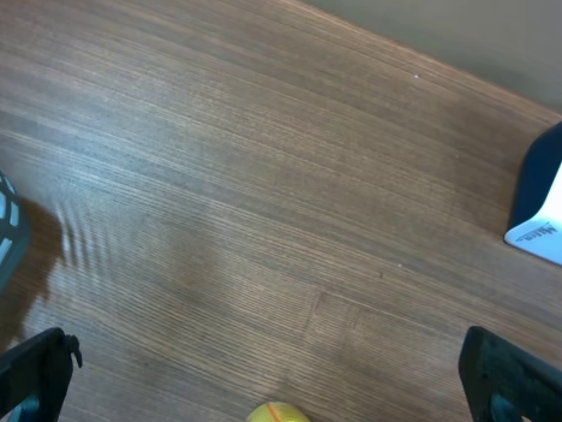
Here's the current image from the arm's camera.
Q: camera to the spot at pixel (168, 259) longer than camera to the spot at pixel (345, 27)?
A: no
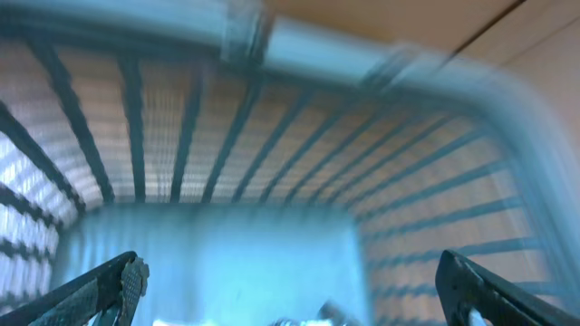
Q: camera to the spot at pixel (432, 95) longer than camera to the spot at pixel (149, 282)?
A: no
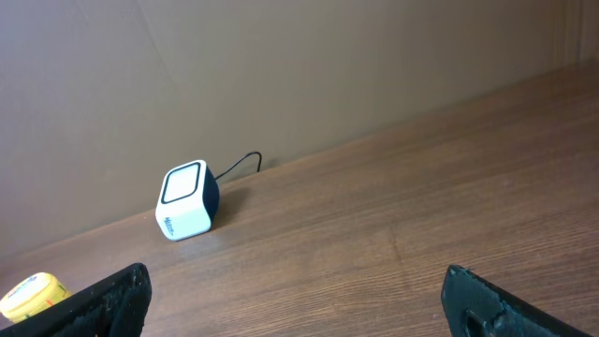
Q: camera to the spot at pixel (502, 99) longer than camera to the spot at pixel (358, 244)?
A: yes
